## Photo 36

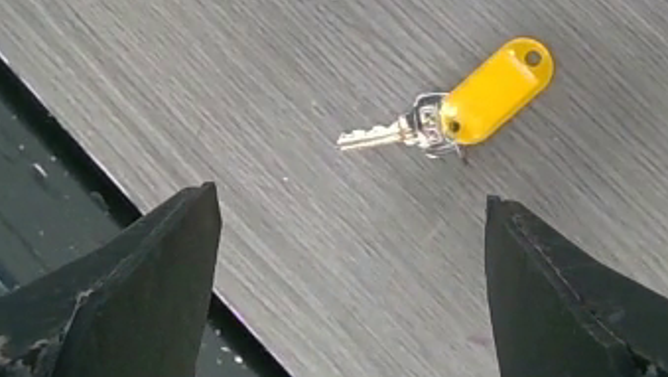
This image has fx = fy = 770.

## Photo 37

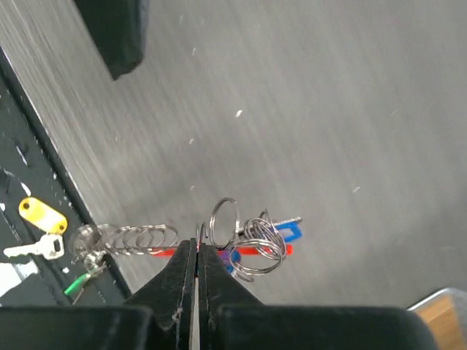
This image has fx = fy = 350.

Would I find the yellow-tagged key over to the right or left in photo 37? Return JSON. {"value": "left"}
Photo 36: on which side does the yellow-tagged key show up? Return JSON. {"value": "right"}
